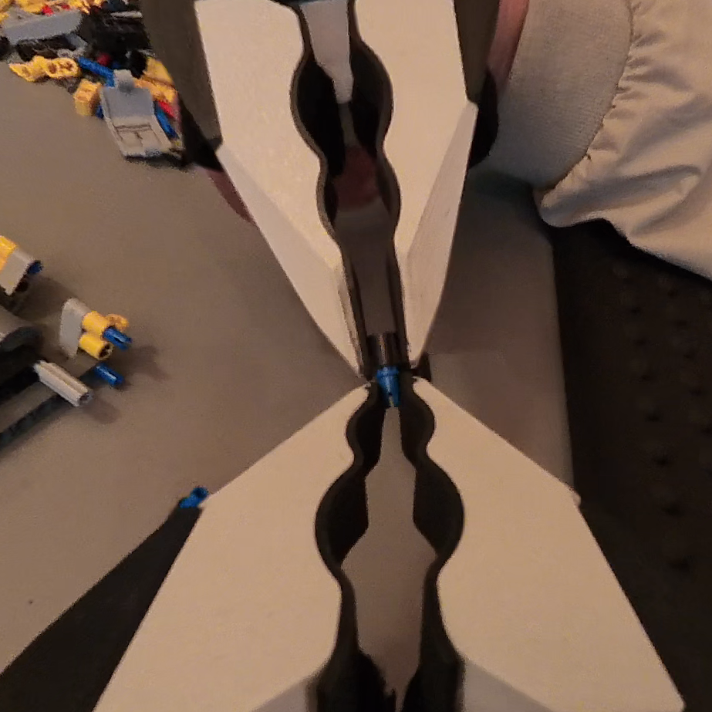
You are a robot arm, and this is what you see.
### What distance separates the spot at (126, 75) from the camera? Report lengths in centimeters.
Depth: 32.7 centimeters.

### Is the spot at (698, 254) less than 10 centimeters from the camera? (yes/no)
No

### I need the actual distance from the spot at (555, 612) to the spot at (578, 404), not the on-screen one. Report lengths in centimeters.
Straight line: 19.3 centimeters.

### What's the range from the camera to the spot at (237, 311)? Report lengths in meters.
I'd estimate 0.267 meters.

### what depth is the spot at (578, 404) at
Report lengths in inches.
About 9.9 inches.

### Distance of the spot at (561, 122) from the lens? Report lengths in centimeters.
That's 30.0 centimeters.

